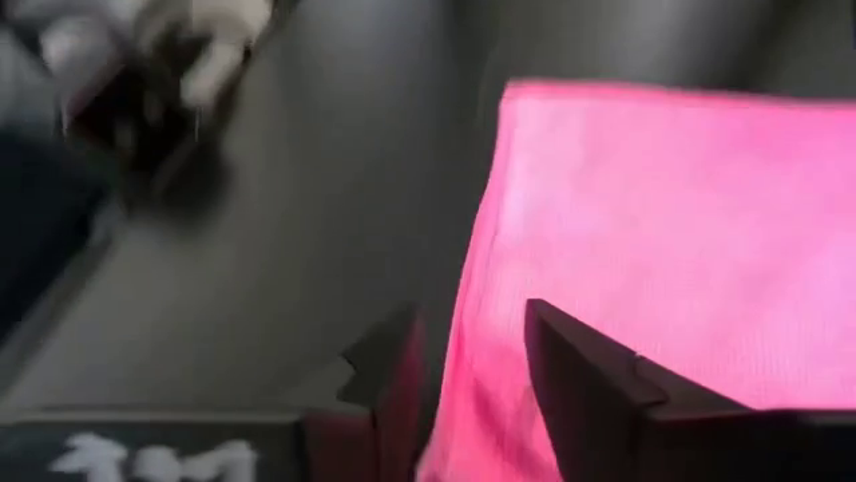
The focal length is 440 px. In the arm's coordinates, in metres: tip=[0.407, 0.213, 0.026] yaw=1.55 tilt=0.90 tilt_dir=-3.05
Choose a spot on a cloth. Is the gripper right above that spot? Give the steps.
Cloth: at (666, 218)
Going straight down, the gripper lands at: (478, 354)
Gap right in the image ≈ 0.066 m
Gap up in the image ≈ 0.044 m
Image right, in the arm's axes = (cos(yaw), sin(yaw)) = (cos(1.55), sin(1.55)) = (0.021, 1.000)
Image up, in the arm's axes = (-sin(yaw), cos(yaw)) = (-1.000, 0.021)
Move = gap right × image right + gap up × image up = 0.066 × (0.021, 1.000) + 0.044 × (-1.000, 0.021) = (-0.043, 0.067) m
Goal = tip + move = (0.407, 0.213) + (-0.043, 0.067) = (0.364, 0.280) m
Distance to move = √((-0.043)² + 0.067²) = 0.080 m
Lined up (within 0.02 m)? 0.080 ≥ 0.02, so no
